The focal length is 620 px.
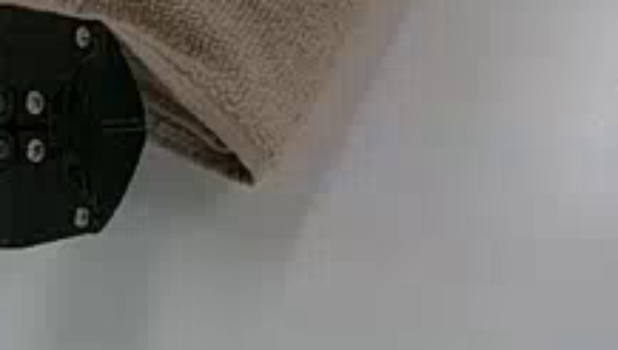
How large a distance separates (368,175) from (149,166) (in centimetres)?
7.6

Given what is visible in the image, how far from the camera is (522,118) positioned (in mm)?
241

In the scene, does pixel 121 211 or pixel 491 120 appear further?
pixel 491 120

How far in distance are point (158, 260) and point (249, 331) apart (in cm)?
3.7

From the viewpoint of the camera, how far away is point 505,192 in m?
0.233

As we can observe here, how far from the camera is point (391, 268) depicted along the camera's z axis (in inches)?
8.58

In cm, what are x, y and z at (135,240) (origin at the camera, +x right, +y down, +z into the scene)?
(-5.5, 2.0, 20.3)

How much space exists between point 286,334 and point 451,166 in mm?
85

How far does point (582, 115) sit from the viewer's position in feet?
0.812

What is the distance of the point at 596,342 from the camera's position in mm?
228

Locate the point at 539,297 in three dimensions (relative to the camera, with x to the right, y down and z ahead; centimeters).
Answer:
(8.5, 4.5, 22.7)

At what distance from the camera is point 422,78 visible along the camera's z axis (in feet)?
0.775

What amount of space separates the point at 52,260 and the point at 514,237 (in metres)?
0.158

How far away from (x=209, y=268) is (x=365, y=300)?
0.054 metres

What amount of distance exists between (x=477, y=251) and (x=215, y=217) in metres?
0.095

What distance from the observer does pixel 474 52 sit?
243mm

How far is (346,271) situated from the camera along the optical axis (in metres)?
0.215

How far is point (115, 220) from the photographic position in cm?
20.3

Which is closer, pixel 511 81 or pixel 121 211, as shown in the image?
pixel 121 211

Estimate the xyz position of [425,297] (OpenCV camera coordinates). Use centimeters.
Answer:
(4.1, 4.3, 21.8)
